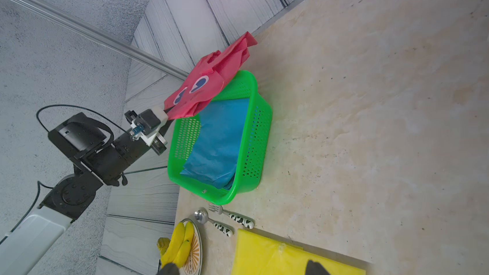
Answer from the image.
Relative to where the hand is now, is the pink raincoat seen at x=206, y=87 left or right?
Left
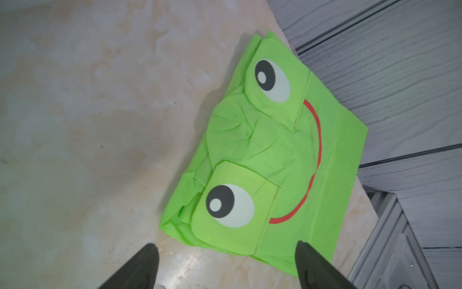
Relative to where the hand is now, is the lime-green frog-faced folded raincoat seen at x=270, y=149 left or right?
Right
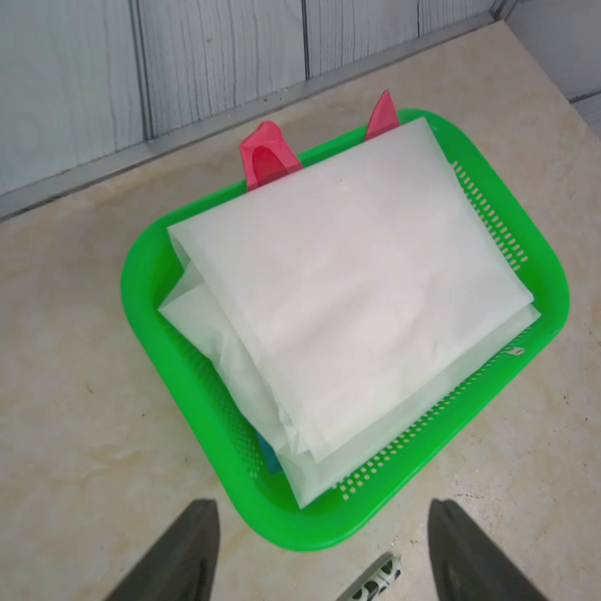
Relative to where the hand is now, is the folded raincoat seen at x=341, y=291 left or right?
Right
